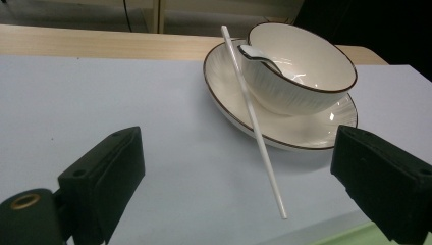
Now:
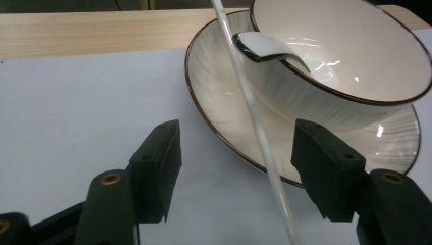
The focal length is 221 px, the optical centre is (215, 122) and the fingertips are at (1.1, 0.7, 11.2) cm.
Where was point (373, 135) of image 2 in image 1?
[327, 118]
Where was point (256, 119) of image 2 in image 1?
[248, 100]
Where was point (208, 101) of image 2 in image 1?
[218, 94]
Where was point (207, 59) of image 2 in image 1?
[217, 68]
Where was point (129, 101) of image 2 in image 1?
[161, 92]
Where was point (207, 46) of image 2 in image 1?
[217, 60]
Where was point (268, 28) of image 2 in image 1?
[259, 47]
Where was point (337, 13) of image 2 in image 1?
[303, 42]
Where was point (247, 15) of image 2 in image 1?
[246, 42]
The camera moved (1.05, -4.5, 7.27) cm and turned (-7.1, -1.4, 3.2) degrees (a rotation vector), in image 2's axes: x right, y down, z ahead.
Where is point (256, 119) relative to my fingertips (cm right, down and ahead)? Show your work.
Same point in image 1: (248, 100)
Lens distortion: small
With the camera's turn undone = (248, 100) rotated by (7.1, 1.4, -3.2) degrees = (252, 70)
Shift in y = 70 - 119 = -49 px
Pixels from centre = 70 - 122 = -52 px
Depth = (focal length * move down - pixels from centre * move ahead) / shift = (221 * (-4.5) - (-52) * 7.27) / (-49) = (-994.5 - (-378.04)) / (-49) = -616.46 / (-49) = 12.6 cm
Right of the camera = (x - centre x) * depth / focal length = (256 - 215) * 12.6 / 221 = 2.3 cm
Down from the camera = (y - centre y) * depth / focal length = (119 - 122) * 12.6 / 221 = -0.2 cm
From the fingertips = (right, down, depth) - fingertips = (2.3, -0.2, 12.6) - (1.1, 0.7, 11.2) = (1.2, -0.9, 1.4) cm
Would the fingertips close on that exact spot? no
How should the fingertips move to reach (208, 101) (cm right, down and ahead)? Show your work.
Same point in image 1: (218, 94)
Lens distortion: small
With the camera's turn undone = (218, 94) rotated by (7.1, 1.4, -3.2) degrees = (221, 65)
Shift in y = 65 - 101 = -36 px
Pixels from centre = 65 - 122 = -57 px
Depth = (focal length * move down - pixels from centre * move ahead) / shift = (221 * (-4.5) - (-57) * 7.27) / (-36) = (-994.5 - (-414.39)) / (-36) = -580.11 / (-36) = 16.1 cm
Right of the camera = (x - centre x) * depth / focal length = (208 - 215) * 16.1 / 221 = -0.5 cm
Down from the camera = (y - centre y) * depth / focal length = (101 - 122) * 16.1 / 221 = -1.5 cm
From the fingertips = (right, down, depth) - fingertips = (-0.5, -1.5, 16.1) - (1.1, 0.7, 11.2) = (-1.6, -2.2, 4.9) cm
Would the fingertips close on that exact spot? no
